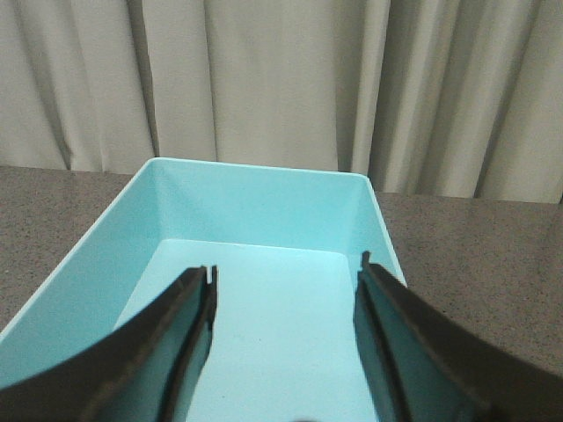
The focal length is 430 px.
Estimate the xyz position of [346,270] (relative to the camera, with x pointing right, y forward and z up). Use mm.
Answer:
(71, 481, -88)

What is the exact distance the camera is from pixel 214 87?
2.017ft

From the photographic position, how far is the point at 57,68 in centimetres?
60.4

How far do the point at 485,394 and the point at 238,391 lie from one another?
0.304 m

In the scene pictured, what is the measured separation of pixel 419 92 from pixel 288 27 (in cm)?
21.0

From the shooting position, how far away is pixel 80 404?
6.0 centimetres

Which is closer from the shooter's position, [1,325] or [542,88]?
[1,325]

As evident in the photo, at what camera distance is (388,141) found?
2.193ft

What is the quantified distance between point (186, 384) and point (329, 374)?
286 millimetres

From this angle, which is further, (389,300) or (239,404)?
(239,404)

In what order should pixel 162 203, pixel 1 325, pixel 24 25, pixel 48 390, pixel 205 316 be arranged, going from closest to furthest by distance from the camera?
pixel 48 390 → pixel 205 316 → pixel 1 325 → pixel 162 203 → pixel 24 25

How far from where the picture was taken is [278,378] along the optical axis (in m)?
0.346

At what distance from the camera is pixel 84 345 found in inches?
12.88

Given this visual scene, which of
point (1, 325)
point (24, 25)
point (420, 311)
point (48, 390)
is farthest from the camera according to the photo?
point (24, 25)

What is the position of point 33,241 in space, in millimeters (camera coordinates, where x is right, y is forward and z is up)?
(-283, 496, -57)

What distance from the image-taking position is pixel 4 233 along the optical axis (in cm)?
50.8

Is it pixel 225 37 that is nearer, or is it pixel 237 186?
pixel 237 186

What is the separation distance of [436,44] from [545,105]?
0.183m

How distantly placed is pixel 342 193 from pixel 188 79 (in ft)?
0.894

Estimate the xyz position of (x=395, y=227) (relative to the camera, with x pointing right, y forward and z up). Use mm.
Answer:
(153, 584, -48)

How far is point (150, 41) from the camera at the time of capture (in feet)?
1.851

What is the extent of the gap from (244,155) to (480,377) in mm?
605

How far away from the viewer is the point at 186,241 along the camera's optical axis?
511mm
